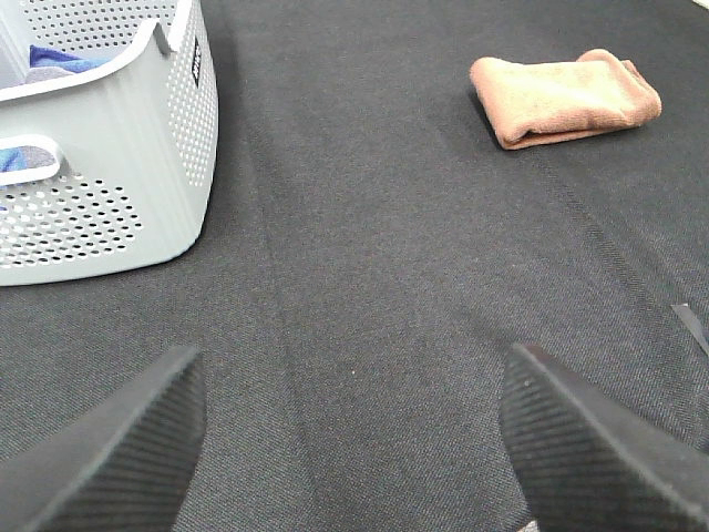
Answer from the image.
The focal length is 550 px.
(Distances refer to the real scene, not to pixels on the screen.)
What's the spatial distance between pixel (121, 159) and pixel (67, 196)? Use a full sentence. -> Going straight from pixel (121, 159) to pixel (67, 196) covers 51 millimeters.
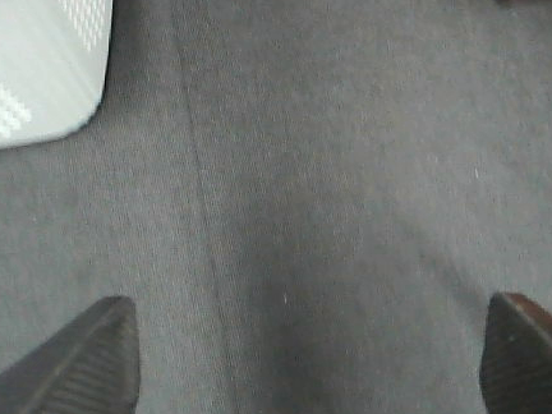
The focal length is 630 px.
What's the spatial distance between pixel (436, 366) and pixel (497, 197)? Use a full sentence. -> Going straight from pixel (436, 366) to pixel (497, 197) covers 127 millimeters.
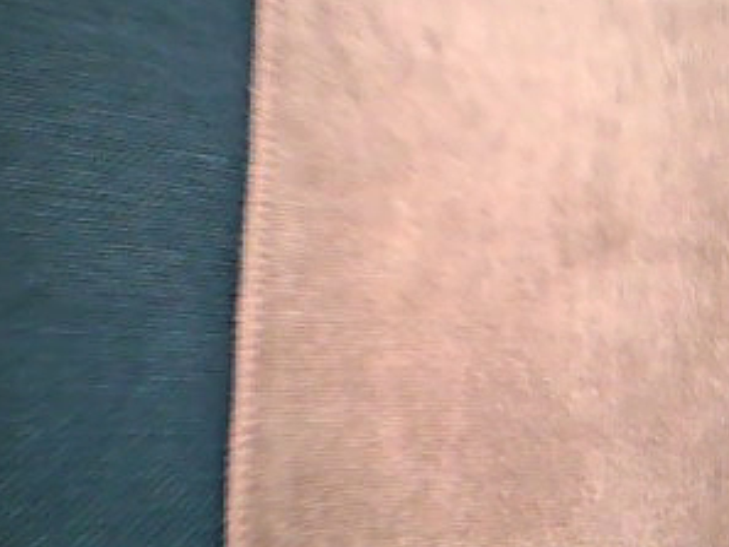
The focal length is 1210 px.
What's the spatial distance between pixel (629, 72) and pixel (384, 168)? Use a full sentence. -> Going straight from pixel (629, 72) to pixel (384, 168) covers 88 millimeters.
